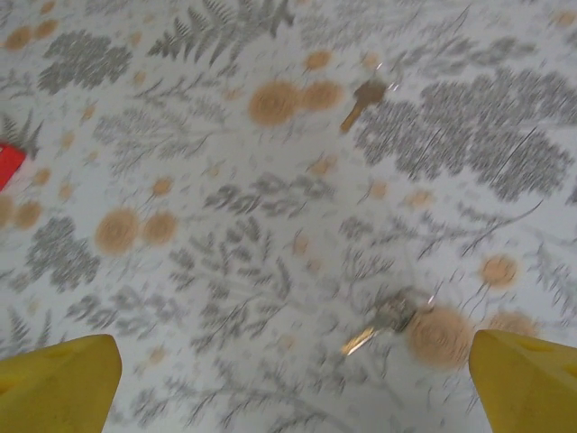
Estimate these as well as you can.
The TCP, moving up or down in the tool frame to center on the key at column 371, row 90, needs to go 44 millimetres up.
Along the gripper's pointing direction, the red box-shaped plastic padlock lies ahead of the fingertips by 270 millimetres.
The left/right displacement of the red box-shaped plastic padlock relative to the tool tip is 275 millimetres left.
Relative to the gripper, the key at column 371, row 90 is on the right.
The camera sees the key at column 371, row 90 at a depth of 284 millimetres.
